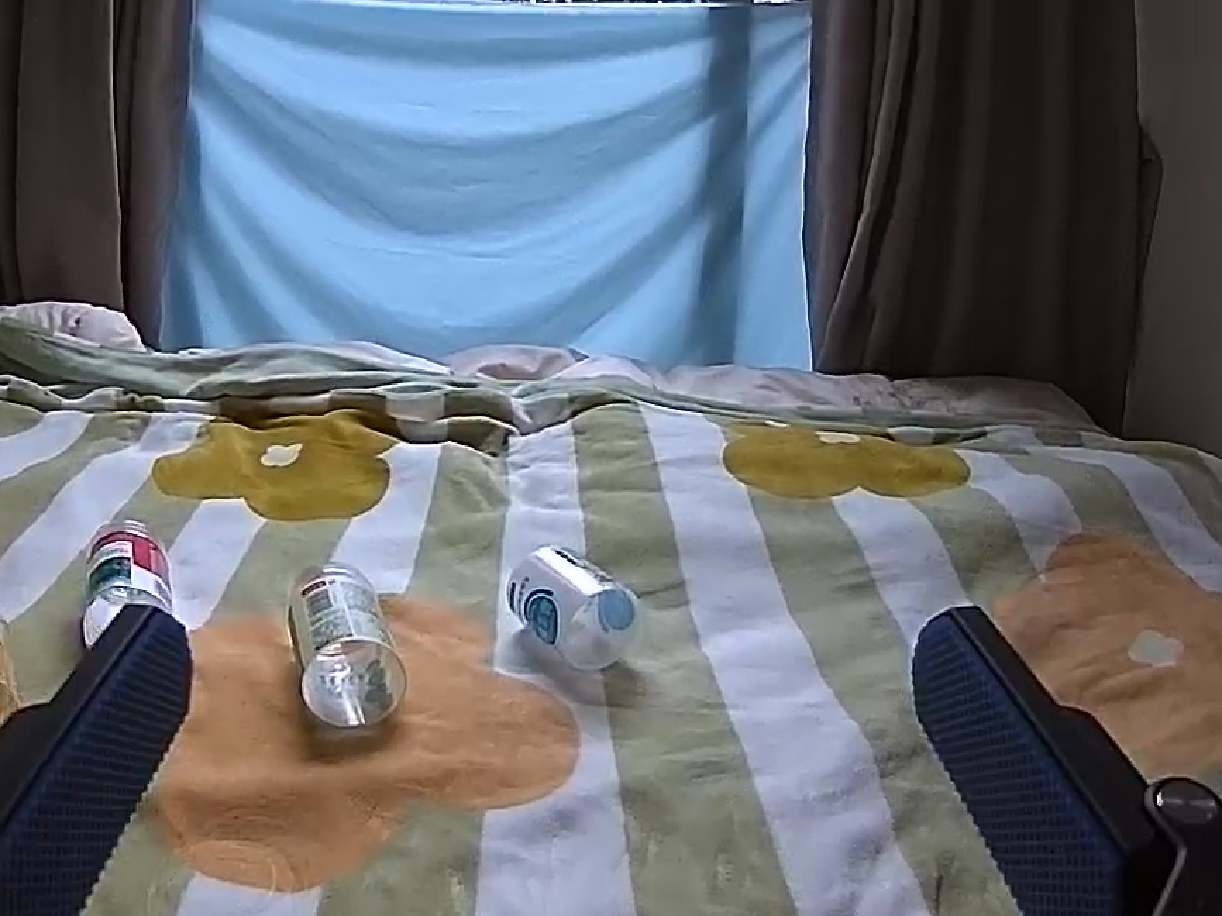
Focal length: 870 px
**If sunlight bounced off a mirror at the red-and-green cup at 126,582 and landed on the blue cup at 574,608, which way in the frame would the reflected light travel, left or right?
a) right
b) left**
a) right

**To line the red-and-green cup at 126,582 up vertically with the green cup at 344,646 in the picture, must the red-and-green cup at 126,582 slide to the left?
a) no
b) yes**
a) no

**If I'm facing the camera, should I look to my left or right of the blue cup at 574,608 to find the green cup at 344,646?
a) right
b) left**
a) right

